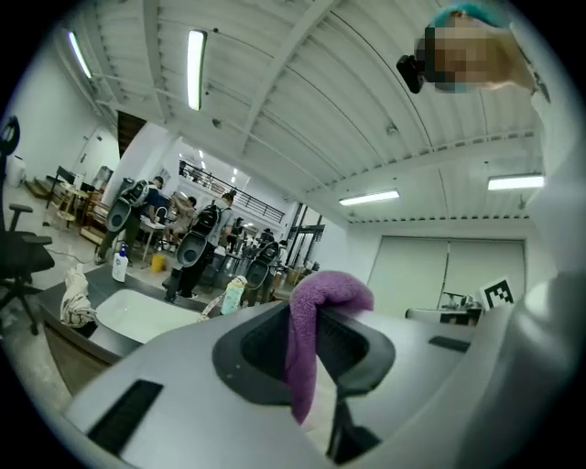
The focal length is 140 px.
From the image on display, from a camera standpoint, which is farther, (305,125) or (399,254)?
(399,254)

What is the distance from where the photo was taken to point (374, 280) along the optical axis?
320.8cm

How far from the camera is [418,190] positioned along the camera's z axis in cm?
187.6

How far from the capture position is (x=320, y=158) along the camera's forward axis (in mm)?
2210

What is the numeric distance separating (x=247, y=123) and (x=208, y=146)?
132.3 centimetres

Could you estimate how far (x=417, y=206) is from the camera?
223.9 centimetres

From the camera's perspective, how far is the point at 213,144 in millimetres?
2322

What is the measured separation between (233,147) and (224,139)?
26.2 cm

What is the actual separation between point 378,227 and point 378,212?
62.3 cm

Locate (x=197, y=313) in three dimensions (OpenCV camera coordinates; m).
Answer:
(-0.466, 0.382, 0.523)

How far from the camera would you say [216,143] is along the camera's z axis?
7.678 feet

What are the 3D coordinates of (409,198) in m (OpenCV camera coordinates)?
(2.175, -0.673, 2.158)

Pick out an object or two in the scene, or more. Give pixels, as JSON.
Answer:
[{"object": "purple cloth", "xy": [310, 339]}]

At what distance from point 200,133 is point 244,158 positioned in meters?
1.097

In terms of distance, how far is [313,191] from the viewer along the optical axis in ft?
11.021

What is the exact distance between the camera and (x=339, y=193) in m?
2.904

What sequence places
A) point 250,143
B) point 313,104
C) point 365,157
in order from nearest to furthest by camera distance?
point 313,104 < point 365,157 < point 250,143
